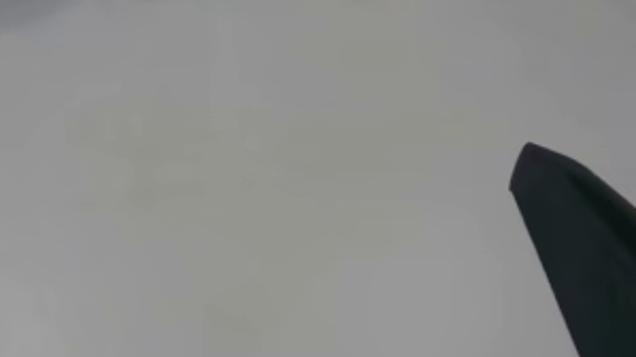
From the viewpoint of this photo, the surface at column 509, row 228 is 0.323 m away.
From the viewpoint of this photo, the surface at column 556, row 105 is 0.395 m away.
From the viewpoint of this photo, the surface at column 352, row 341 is 0.270 m away.
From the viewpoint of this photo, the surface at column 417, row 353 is 0.269 m away.
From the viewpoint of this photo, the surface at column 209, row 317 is 0.270 m away.
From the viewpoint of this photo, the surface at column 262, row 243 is 0.302 m away.
